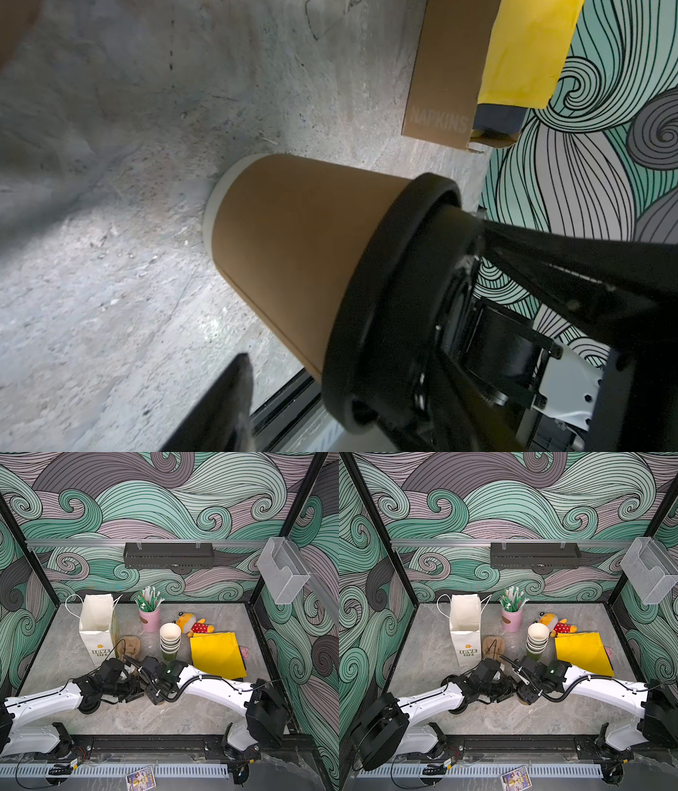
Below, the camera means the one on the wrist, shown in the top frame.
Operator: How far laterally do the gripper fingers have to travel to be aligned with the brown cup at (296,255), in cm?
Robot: 1.4 to the left
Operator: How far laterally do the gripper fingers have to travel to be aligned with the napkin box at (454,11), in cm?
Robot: 8.6 to the right
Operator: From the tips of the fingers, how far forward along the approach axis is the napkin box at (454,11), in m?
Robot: 0.206
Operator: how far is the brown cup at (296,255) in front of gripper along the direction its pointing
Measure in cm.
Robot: 2.6
